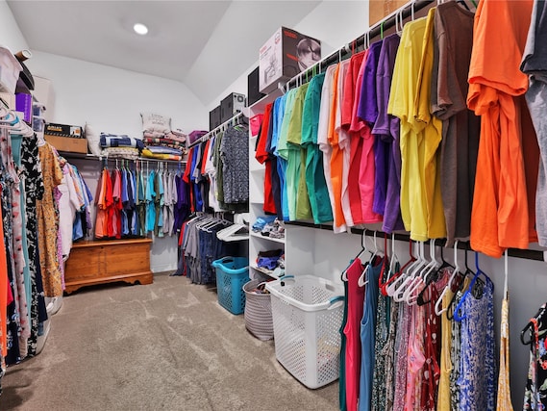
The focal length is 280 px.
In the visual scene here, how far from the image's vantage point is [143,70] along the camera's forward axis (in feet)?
13.4

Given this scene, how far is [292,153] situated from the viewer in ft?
5.53

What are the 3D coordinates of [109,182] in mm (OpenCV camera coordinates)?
(-2115, -297, 3706)

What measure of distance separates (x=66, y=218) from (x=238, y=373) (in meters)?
2.39

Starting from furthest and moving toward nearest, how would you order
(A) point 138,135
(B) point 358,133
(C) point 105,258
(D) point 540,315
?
1. (A) point 138,135
2. (C) point 105,258
3. (B) point 358,133
4. (D) point 540,315

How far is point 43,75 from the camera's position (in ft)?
11.9

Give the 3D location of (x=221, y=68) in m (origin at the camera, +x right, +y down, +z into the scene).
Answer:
(-0.65, -1.73, 3.58)

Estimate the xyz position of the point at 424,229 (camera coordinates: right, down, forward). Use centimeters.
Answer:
(56, 9, 102)

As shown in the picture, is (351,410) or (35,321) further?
(35,321)

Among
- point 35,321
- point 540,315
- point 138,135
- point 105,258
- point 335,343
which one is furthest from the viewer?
point 138,135

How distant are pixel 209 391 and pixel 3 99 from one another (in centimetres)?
207

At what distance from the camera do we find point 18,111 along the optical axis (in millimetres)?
2146

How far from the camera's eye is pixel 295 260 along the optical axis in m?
2.15

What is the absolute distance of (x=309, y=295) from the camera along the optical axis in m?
2.07

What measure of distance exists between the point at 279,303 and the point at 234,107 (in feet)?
7.41

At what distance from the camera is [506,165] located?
0.83 meters

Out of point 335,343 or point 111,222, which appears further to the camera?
point 111,222

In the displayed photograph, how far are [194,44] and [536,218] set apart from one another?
12.0 feet

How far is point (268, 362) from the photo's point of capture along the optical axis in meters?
1.85

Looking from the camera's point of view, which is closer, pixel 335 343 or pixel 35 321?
pixel 335 343

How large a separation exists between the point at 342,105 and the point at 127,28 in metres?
2.99

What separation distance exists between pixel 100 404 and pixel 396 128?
201 centimetres

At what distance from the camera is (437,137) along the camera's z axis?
99cm
